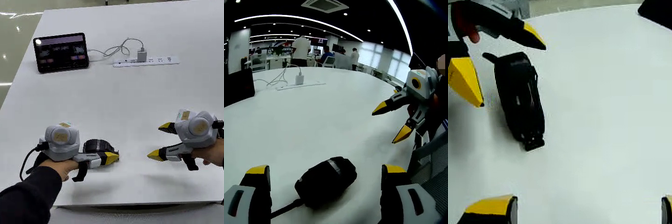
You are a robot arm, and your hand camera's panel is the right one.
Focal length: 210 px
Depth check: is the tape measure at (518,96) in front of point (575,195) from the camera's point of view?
No.
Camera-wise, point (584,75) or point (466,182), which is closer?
Point (466,182).
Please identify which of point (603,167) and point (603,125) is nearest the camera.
Point (603,167).
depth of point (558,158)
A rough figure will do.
9 inches.
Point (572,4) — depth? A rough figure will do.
119 inches.
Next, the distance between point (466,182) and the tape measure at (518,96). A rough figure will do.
5 inches.
